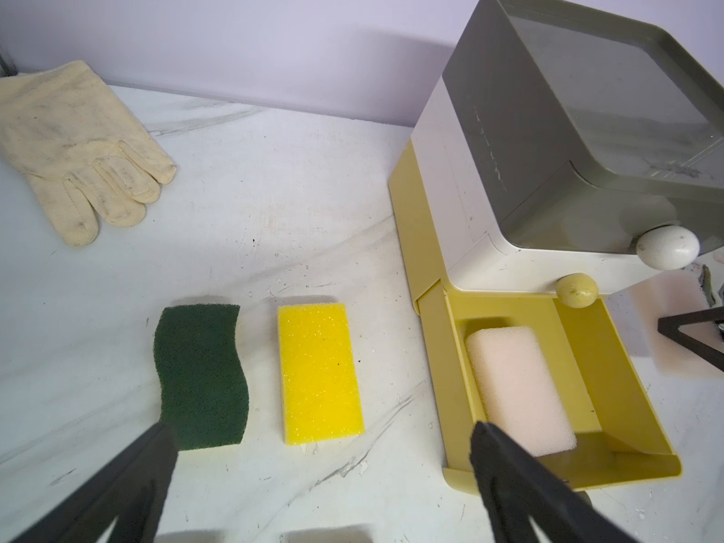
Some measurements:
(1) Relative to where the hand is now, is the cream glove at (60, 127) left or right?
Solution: left
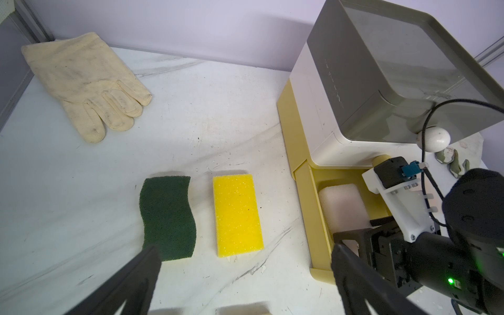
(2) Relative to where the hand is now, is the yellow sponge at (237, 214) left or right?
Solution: left
